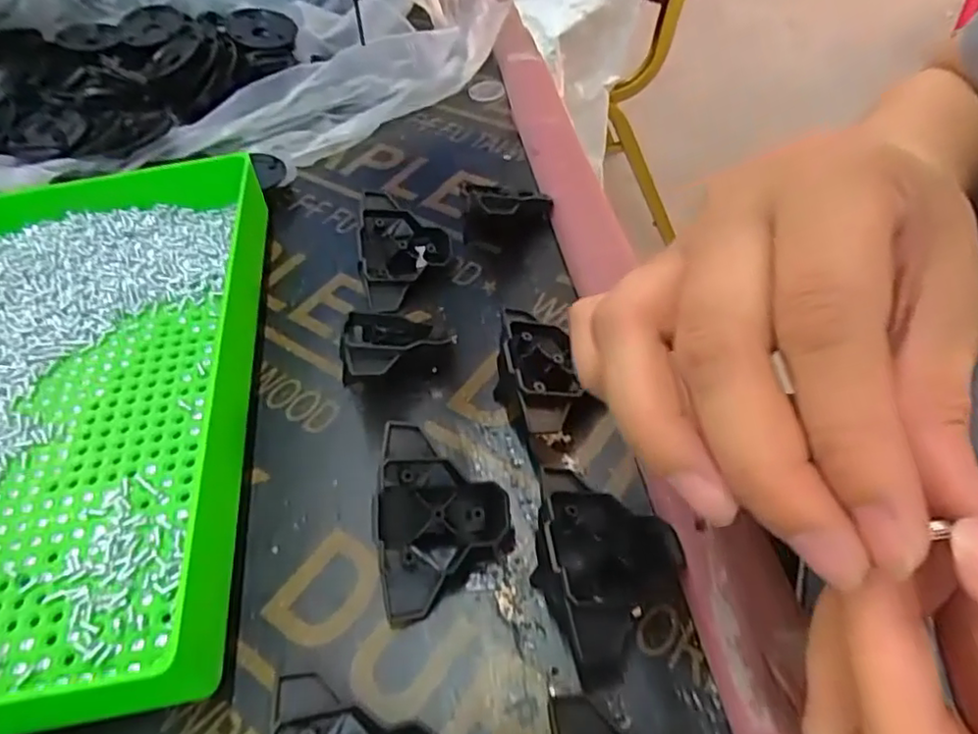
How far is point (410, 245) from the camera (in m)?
0.282
